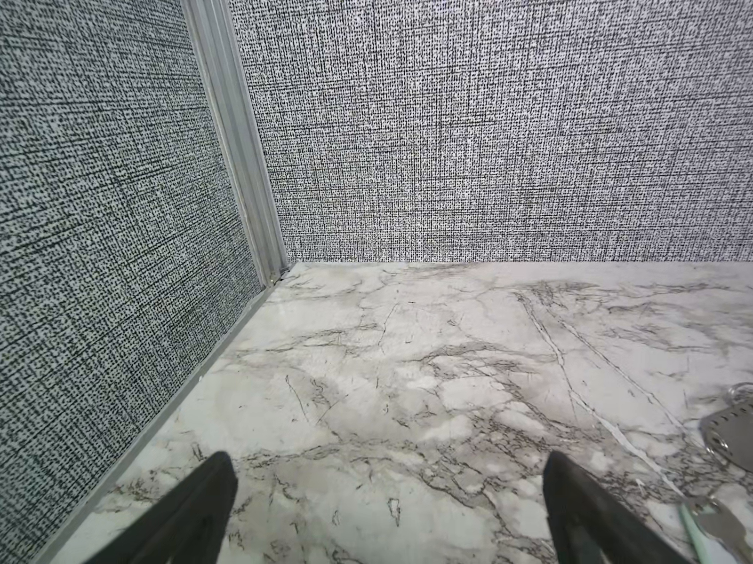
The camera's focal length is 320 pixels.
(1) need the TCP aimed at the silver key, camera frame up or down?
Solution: Go down.
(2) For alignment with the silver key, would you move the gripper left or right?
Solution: Right, that's it.
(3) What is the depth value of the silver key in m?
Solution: Roughly 0.186 metres from the viewpoint.
